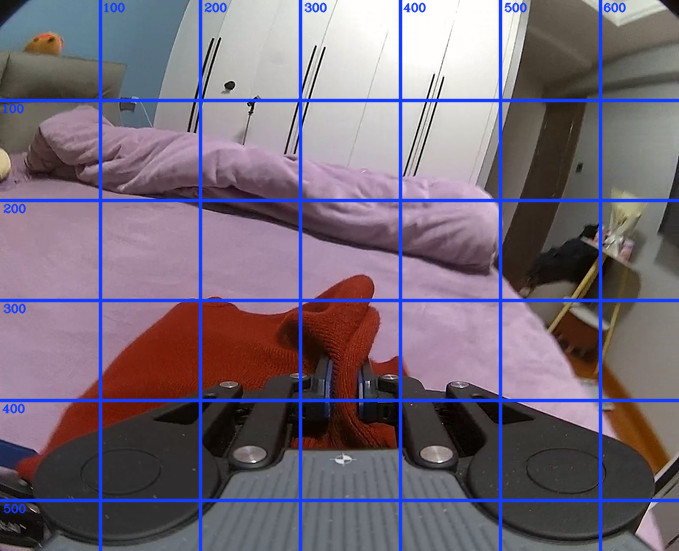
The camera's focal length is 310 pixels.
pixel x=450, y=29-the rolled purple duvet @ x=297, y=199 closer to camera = rolled purple duvet @ x=297, y=199
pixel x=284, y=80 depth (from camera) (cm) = 177
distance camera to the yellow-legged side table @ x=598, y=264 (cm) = 144
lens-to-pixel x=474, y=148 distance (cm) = 180
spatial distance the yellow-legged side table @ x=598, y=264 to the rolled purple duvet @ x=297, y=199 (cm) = 181
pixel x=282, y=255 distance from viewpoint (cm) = 57
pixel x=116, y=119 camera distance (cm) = 136
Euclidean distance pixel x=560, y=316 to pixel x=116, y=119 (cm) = 293
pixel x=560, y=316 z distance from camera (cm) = 154
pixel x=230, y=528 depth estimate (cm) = 4
